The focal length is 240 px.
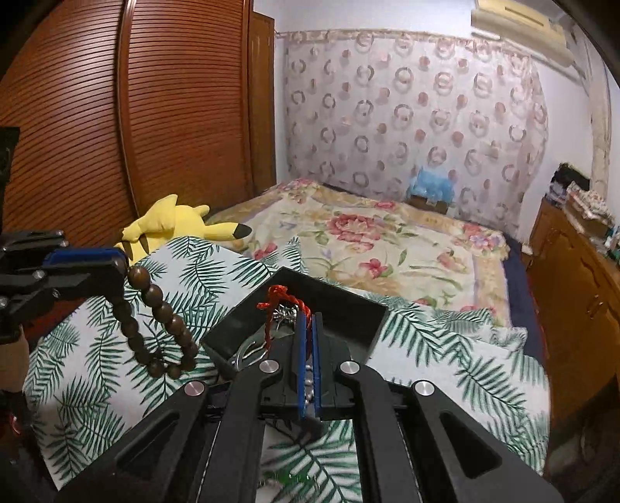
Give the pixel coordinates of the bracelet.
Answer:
[162,324]

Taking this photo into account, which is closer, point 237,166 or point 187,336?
point 187,336

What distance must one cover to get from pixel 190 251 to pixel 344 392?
0.410m

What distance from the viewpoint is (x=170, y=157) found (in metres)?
0.847

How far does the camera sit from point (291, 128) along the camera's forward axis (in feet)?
6.687

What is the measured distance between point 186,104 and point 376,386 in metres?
1.187

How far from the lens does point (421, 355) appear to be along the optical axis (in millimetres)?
230

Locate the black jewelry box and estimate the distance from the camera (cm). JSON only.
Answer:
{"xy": [341, 310], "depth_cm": 24.5}

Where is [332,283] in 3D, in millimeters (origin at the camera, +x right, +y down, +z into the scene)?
(75, 69, 745)

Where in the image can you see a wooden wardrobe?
(116, 116)

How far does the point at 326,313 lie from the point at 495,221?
196.3 cm

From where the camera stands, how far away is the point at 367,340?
0.774 ft

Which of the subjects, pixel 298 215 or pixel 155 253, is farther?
pixel 298 215

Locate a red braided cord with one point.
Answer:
[278, 291]

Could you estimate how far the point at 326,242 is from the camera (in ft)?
3.170

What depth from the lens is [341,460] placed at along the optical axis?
0.147 m

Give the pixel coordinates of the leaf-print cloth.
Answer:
(97, 387)

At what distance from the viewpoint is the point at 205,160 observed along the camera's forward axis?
40.61 inches

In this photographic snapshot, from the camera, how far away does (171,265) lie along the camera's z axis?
37.1 centimetres

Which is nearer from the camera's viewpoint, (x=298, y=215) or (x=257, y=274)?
(x=257, y=274)

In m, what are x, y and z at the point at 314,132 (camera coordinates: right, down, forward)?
(0.055, -1.172, 1.949)

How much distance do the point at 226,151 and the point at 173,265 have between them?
0.979 meters
